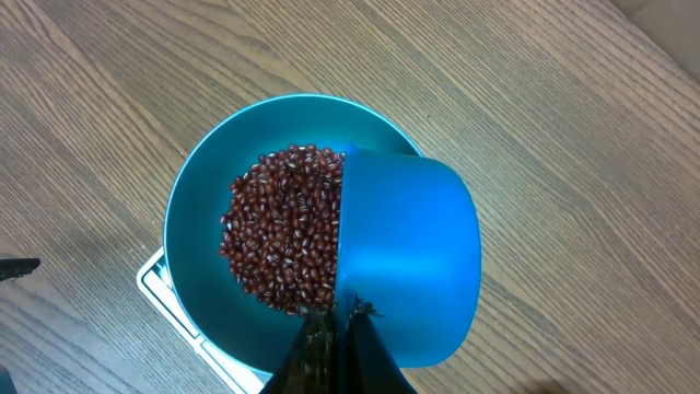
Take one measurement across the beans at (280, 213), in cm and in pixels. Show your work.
Real span: about 11.6 cm
Endpoints: (273, 308), (285, 150)
Apparent span = sqrt((285 - 273)^2 + (308 - 150)^2) = 158 px
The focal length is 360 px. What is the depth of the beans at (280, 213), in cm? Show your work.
Depth = focal length * real span / apparent span = 360 * 11.6 / 158 = 26.4 cm
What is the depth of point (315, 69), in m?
0.32
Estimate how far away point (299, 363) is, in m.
0.06
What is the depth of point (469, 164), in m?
0.32
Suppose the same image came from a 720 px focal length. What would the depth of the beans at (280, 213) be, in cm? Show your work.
Depth = focal length * real span / apparent span = 720 * 11.6 / 158 = 52.9 cm
